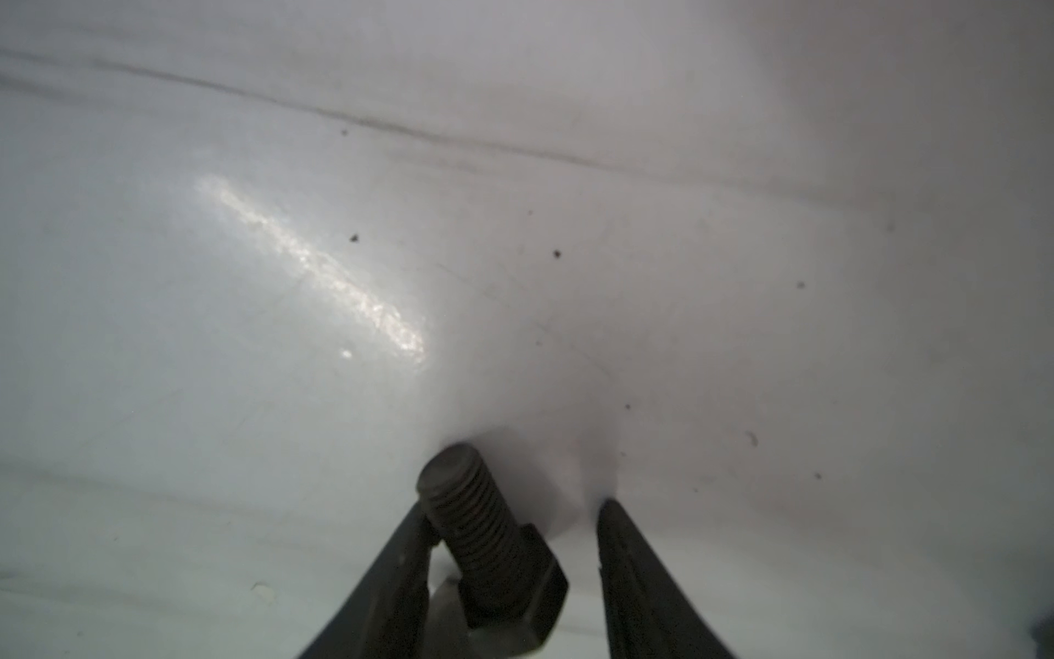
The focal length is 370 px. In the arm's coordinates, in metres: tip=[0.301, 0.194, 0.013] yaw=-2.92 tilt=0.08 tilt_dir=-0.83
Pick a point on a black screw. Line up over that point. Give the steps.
Black screw: at (463, 502)
Going straight down, the gripper lands at: (509, 523)
Error right in the picture ~ -0.009 m
Error up in the picture ~ 0.017 m
Picture right, in the arm's axes = (cos(yaw), sin(yaw)) = (cos(-2.92), sin(-2.92)) = (-0.976, -0.220)
Picture up, in the arm's axes = (-sin(yaw), cos(yaw)) = (0.220, -0.976)
Move = error right * picture right + error up * picture up = -0.009 * (-0.976, -0.220) + 0.017 * (0.220, -0.976) = (0.013, -0.015) m
Target = tip + move = (0.301, 0.194) + (0.013, -0.015) = (0.314, 0.179) m
Length of the move = sqrt(0.013**2 + (-0.015)**2) = 0.01985 m
Lined up already (within 0.02 m)? 0.01985 < 0.02, so yes
